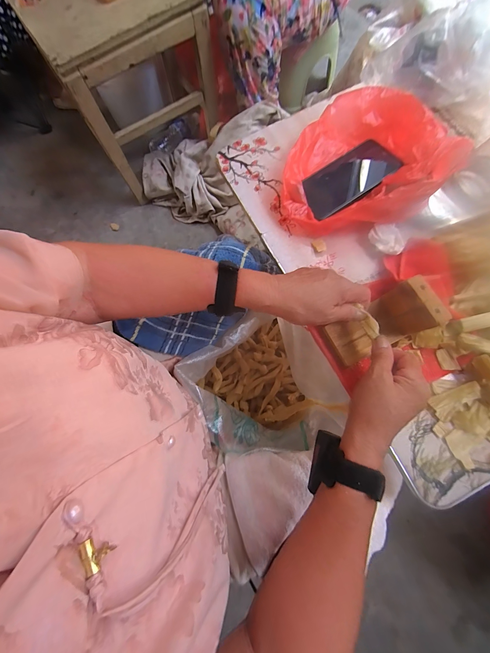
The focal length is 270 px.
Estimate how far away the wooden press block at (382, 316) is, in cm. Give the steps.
Edge pixels: (326, 346), (438, 297)
Physical size ≈ 14.9 cm
Size in the image = √((438 − 326)² + (346 − 297)²) = 122 px
Distance from the camera = focal length × physical size / size in the image = 270 × 14.9 / 122 = 33.0 cm
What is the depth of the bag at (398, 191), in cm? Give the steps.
Edge pixels: (286, 160), (467, 160)
Physical size ≈ 26.3 cm
Size in the image = 467 − 286 = 181 px
Distance from the camera = focal length × physical size / size in the image = 270 × 26.3 / 181 = 39.2 cm
